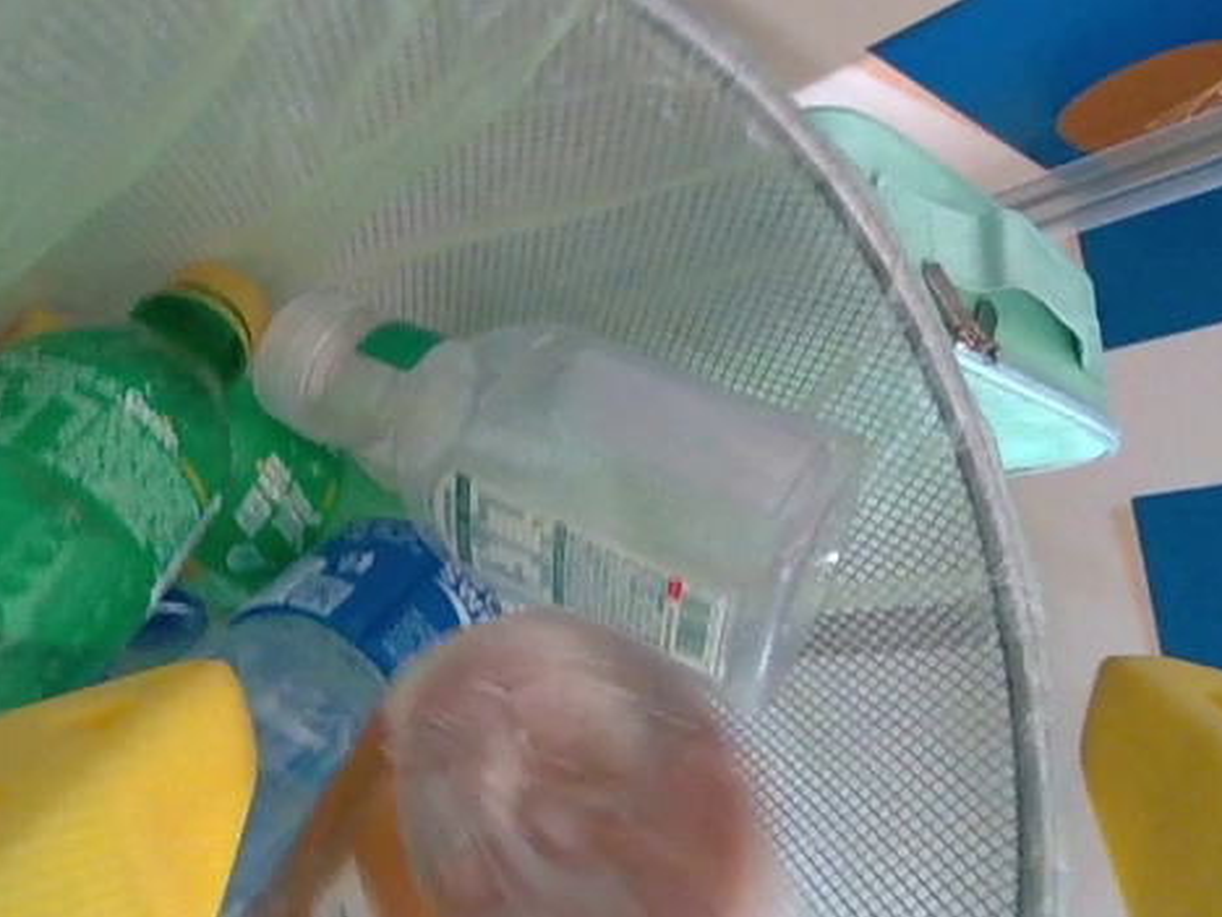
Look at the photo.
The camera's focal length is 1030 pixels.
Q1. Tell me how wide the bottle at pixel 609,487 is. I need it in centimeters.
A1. 6.7 centimeters

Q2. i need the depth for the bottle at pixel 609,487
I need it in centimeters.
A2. 25.3 centimeters

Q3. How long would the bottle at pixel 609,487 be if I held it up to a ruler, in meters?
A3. 0.165 meters

